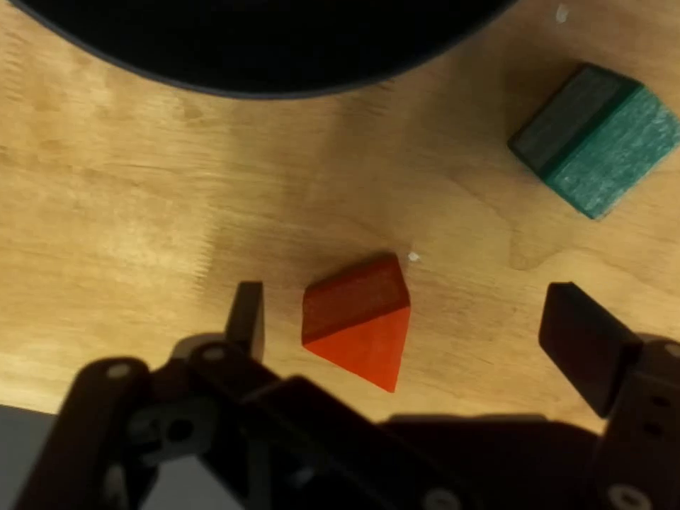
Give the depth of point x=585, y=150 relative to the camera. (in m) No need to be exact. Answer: 0.17 meters.
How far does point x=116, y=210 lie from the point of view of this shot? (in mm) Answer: 212 millimeters.
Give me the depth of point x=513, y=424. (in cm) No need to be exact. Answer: 10 centimeters.
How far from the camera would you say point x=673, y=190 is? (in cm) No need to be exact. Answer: 22 centimeters.
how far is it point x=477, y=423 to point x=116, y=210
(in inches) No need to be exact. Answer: 7 inches.
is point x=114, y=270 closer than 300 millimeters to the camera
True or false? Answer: True.
